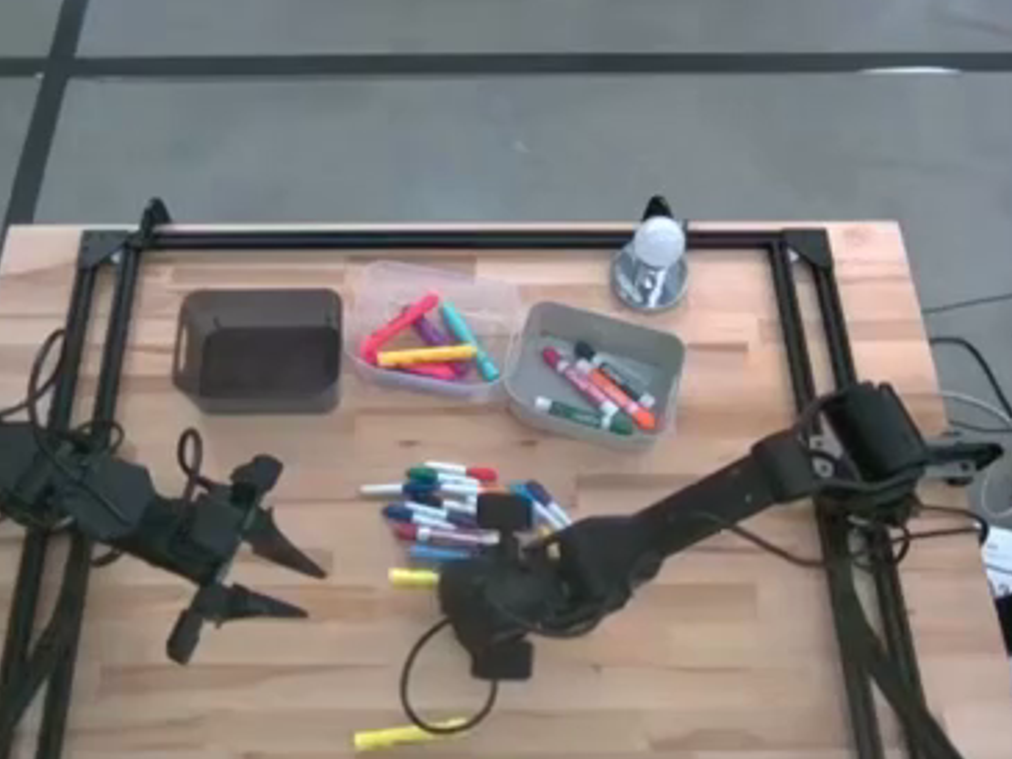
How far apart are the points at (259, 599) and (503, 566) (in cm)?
24.8
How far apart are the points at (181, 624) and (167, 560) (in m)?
0.06
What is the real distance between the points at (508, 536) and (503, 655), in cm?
11.9
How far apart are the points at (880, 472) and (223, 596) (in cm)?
53.0
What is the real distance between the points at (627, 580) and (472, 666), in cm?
23.7
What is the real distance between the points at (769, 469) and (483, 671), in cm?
37.0
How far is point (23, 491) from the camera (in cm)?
72.4
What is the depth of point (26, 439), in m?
0.74
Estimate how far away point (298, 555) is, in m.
0.78
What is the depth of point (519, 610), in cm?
77.7
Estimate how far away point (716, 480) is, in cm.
70.0
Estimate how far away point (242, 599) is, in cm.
74.0
